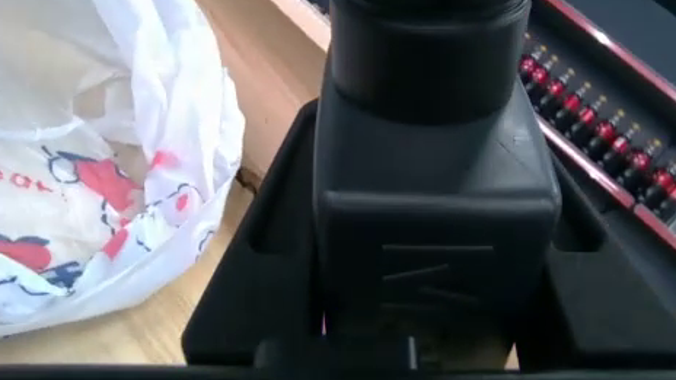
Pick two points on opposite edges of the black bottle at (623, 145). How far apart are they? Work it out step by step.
Actual span ≈ 21.3 cm
Opposite edges: (605, 171), (637, 126)
Span in pixels = √((637 - 605)² + (171 - 126)²) = 55 px
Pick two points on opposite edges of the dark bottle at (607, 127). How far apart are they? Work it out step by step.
Actual span ≈ 20.6 cm
Opposite edges: (590, 156), (617, 111)
Span in pixels = √((617 - 590)² + (156 - 111)²) = 52 px
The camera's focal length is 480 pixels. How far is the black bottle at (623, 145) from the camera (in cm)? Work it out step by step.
Distance = focal length × actual span / span in pixels = 480 × 21.3 / 55 = 185.9 cm
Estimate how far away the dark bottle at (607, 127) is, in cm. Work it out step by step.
Distance = focal length × actual span / span in pixels = 480 × 20.6 / 52 = 190.2 cm
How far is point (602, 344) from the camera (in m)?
0.065
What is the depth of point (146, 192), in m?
0.315
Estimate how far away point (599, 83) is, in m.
1.833
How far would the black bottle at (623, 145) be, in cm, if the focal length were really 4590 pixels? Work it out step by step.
Distance = focal length × actual span / span in pixels = 4590 × 21.3 / 55 = 1777.6 cm
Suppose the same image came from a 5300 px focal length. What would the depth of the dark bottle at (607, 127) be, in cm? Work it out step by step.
Distance = focal length × actual span / span in pixels = 5300 × 20.6 / 52 = 2099.6 cm
